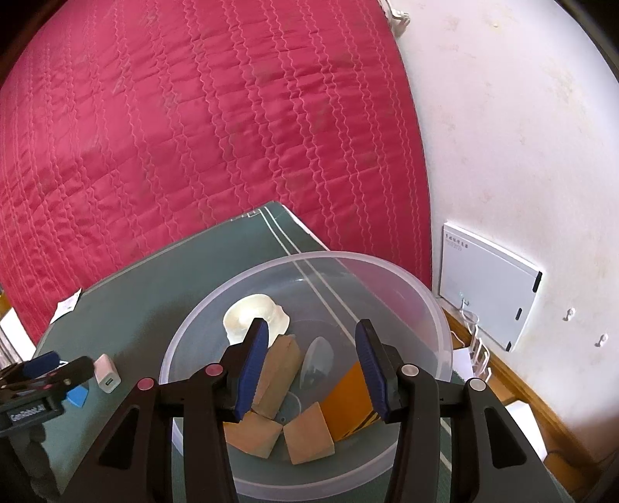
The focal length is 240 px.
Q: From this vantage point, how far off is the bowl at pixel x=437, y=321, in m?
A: The bowl at pixel x=437, y=321 sits 0.142 meters from the camera.
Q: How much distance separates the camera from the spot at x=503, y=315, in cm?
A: The camera sees the spot at x=503, y=315 at a depth of 56.1 centimeters.
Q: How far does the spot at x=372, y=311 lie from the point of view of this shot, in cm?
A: The z-distance from the camera to the spot at x=372, y=311 is 21.0 centimeters.
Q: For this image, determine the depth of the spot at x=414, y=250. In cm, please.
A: The spot at x=414, y=250 has a depth from the camera of 79.7 centimeters.
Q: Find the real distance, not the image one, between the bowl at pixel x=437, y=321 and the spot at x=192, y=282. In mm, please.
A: The distance separating the bowl at pixel x=437, y=321 and the spot at x=192, y=282 is roughly 334 millimeters.
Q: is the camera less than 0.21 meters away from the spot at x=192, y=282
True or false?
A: False.
